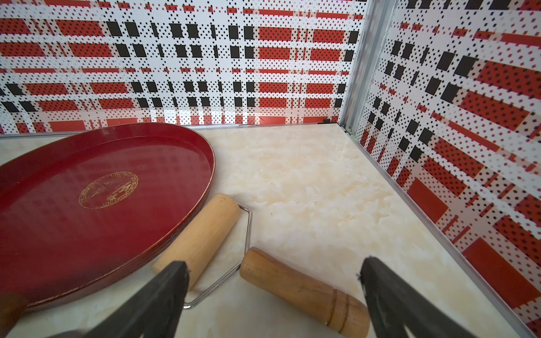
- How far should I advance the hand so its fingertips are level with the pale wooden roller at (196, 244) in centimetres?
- about 7.2 cm
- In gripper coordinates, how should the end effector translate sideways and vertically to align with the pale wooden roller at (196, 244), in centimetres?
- 7.5 cm left, 6.0 cm down
